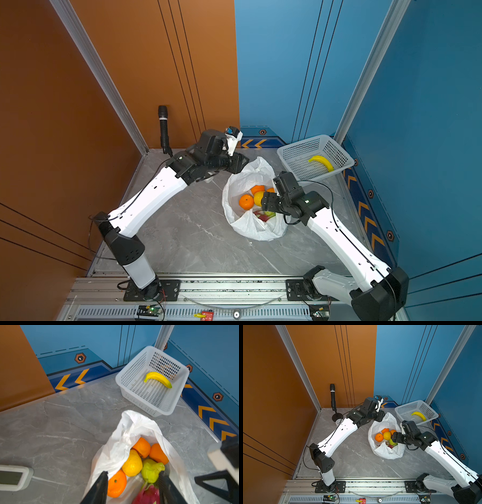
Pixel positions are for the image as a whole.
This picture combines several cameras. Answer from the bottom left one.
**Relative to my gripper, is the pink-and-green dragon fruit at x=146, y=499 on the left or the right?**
right

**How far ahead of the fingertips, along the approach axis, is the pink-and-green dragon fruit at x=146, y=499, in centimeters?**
11.7

